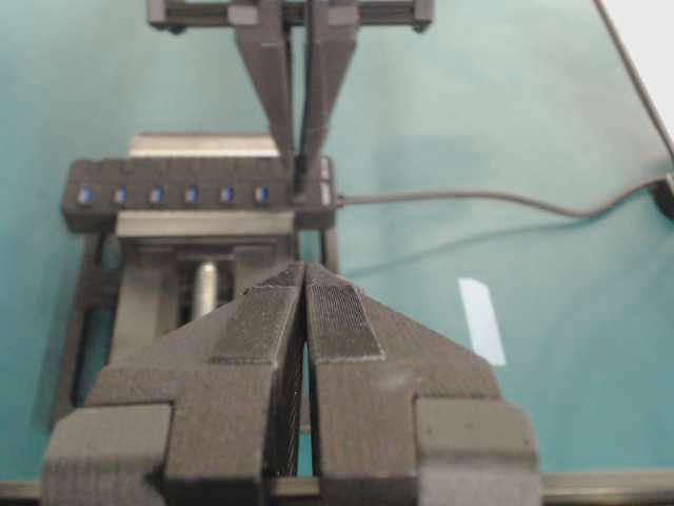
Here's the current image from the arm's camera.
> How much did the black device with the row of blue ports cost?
I can't tell its price from the photo.
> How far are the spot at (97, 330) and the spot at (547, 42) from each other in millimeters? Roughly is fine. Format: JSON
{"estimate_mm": 452}
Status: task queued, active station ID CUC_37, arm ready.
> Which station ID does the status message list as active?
The active station ID is CUC_37.
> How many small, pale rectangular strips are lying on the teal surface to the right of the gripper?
There is one pale strip.
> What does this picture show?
Dark gripper jaws are in front of a black multi-port hub held in a metal vise on a teal surface, with a cable running off to the right.
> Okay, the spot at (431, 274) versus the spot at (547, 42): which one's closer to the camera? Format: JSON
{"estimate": "spot at (431, 274)"}
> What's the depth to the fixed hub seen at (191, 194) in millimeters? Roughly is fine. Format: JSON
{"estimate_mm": 397}
